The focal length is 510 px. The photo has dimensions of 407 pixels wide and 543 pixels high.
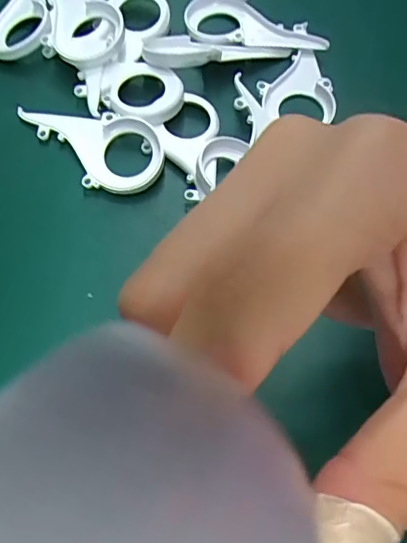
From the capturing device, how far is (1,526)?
23.4cm

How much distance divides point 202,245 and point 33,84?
0.921ft

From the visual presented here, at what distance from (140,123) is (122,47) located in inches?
2.91

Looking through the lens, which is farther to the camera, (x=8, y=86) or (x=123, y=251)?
(x=8, y=86)

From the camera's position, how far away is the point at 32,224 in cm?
29.3

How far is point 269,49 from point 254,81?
0.038 m

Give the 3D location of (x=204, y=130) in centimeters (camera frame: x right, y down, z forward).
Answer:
(0.1, -8.5, 32.2)

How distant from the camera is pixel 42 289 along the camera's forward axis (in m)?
0.273

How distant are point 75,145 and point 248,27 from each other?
15.5cm

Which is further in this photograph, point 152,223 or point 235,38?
point 235,38

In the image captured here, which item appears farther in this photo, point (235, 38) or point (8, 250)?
point (235, 38)

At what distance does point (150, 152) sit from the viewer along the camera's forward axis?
1.025 ft

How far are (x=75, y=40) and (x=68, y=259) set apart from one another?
148 mm

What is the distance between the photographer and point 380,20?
0.509 metres

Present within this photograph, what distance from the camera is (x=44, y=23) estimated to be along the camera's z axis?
0.342 meters

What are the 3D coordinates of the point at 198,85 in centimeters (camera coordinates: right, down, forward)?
(-0.3, -11.6, 33.6)

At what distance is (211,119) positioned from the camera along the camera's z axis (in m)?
0.321

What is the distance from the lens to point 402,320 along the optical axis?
105 mm

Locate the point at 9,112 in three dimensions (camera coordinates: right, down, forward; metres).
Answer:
(-0.118, -0.096, 0.327)

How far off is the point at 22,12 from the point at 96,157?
4.90 inches

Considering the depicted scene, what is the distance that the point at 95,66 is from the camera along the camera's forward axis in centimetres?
32.9

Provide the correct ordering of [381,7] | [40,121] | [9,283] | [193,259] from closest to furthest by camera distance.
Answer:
[193,259] < [9,283] < [40,121] < [381,7]

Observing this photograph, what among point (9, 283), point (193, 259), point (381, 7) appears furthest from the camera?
point (381, 7)
